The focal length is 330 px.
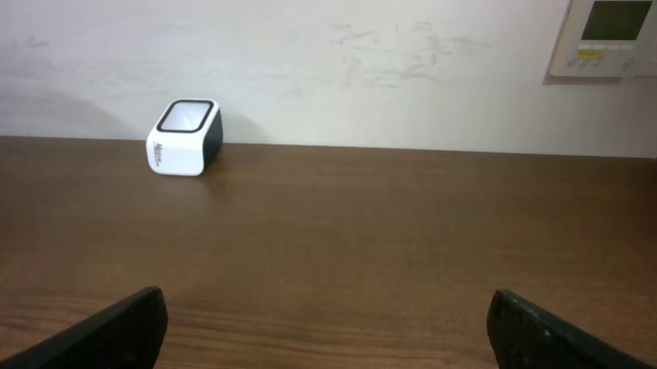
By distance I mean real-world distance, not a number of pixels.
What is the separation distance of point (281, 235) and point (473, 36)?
0.428 meters

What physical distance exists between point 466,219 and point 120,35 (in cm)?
62.5

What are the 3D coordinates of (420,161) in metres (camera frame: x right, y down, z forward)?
(0.166, -0.038, 0.582)

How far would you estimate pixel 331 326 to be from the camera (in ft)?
0.942

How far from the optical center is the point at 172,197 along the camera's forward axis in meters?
0.471

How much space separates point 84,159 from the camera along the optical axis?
0.576 m

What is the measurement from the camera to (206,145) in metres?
0.524

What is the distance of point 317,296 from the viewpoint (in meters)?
0.316

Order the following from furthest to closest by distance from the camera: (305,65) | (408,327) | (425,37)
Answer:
(305,65) → (425,37) → (408,327)

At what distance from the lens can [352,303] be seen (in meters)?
0.309

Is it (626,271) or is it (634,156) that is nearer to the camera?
(626,271)

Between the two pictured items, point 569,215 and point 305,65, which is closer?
point 569,215

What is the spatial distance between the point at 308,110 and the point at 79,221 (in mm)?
381

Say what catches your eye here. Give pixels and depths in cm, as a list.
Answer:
- wall panel (606,36): 49.6 cm
- scanner (186,135): 50.3 cm

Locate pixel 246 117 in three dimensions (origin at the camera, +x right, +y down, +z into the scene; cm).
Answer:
(-14.6, -12.2, 61.8)

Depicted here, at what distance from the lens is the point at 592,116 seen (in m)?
0.567

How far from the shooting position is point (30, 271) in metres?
0.340

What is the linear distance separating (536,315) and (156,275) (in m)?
0.350
